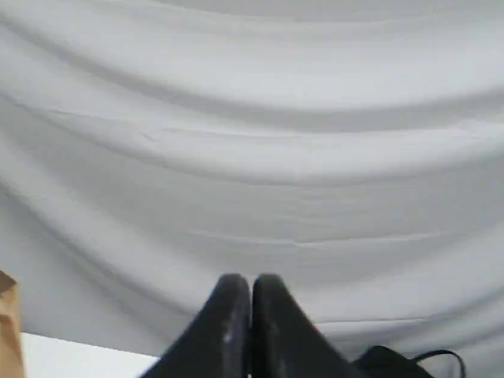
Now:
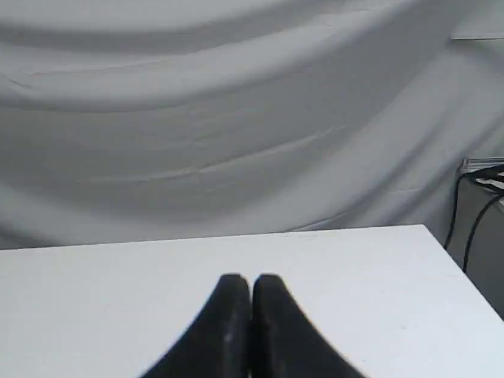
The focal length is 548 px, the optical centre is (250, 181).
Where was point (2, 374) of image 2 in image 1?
out of view
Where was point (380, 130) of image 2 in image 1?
[501, 241]
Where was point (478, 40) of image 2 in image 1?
out of view
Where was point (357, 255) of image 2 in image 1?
out of view
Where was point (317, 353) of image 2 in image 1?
on the gripper
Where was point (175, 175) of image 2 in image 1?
[272, 243]
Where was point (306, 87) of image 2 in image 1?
[429, 185]
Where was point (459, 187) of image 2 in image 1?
out of view
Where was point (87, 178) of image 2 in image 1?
[185, 229]
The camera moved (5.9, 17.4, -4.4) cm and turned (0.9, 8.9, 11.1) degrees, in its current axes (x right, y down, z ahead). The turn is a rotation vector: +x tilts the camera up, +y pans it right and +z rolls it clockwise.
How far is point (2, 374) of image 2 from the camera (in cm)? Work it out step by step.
Match in image 1: out of view, so can't triangulate
Estimated depth ≈ 47.2 cm
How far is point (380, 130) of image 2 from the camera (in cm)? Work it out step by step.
Match in image 1: (501, 241)
Lens distortion: small
Corrected for the turn = (501, 241) rotated by (-0.9, -8.9, -11.1) degrees = (412, 207)
Disparity in y = 207 − 130 = 77 px
Pixels from centre = 207 − 181 = 26 px
Depth = (focal length × move down − pixels from centre × move ahead) / disparity = (548 × 17.4 − 26 × (-4.4)) / 77 = (9535.2 − (-114.4)) / 77 = 9649.6 / 77 = 125.3 cm
